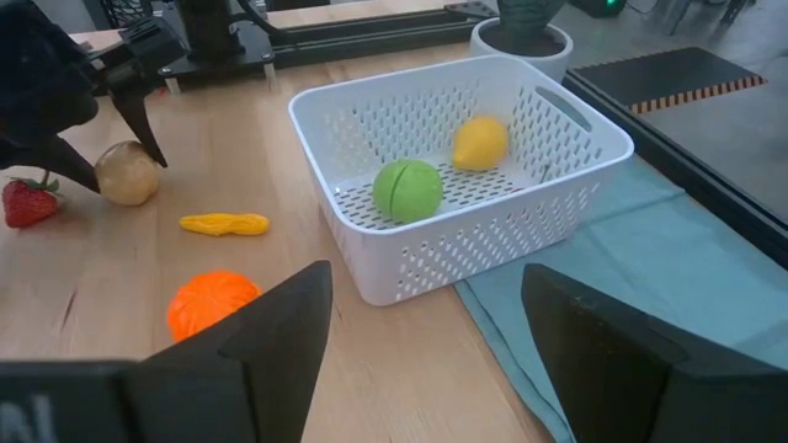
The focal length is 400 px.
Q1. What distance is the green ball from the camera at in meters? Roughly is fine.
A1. 0.29 metres.

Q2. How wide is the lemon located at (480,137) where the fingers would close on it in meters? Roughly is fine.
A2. 0.04 metres.

